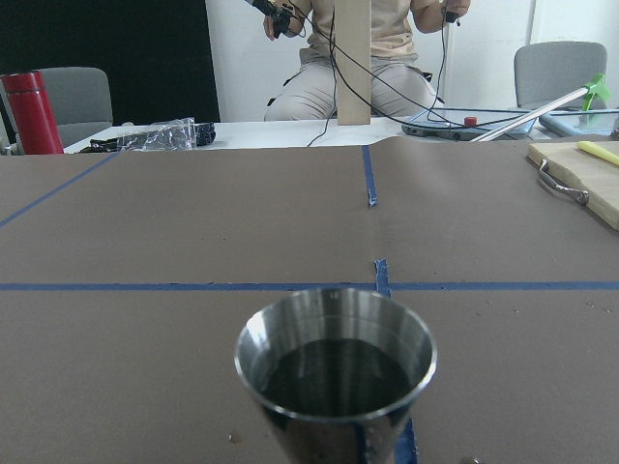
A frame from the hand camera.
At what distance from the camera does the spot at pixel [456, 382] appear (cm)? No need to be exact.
Maybe 25 centimeters.
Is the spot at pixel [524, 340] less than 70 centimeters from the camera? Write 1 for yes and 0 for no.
1
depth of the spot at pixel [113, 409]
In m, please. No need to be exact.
Estimated at 0.25 meters.
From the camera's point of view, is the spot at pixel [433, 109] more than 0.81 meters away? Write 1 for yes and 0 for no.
1
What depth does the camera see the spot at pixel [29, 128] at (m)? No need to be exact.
Depth: 0.81 meters.
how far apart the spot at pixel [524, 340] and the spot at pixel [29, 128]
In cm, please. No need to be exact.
Roughly 88 centimeters.
